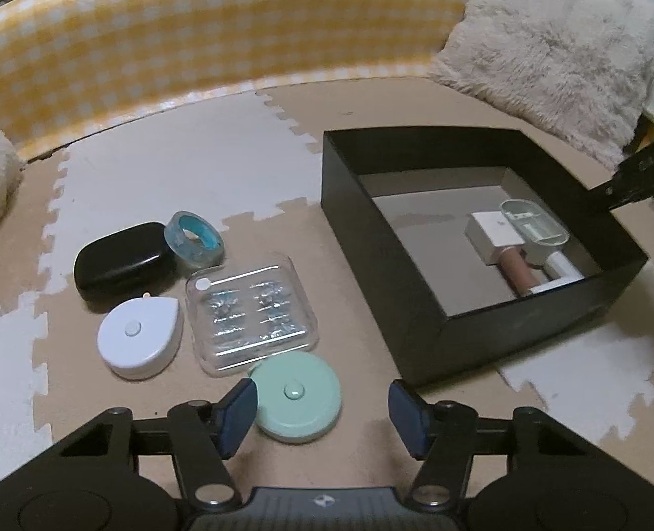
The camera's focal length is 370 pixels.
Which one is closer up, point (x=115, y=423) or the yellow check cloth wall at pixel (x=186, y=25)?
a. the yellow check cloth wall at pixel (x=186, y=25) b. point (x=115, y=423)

b

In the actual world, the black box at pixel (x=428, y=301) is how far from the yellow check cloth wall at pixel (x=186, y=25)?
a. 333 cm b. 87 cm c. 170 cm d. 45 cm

d

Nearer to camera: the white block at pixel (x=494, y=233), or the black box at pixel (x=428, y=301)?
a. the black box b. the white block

a

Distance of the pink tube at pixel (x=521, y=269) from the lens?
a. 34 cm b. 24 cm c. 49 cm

b

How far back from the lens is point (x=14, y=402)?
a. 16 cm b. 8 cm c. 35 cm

a

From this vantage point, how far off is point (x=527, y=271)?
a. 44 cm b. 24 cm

b

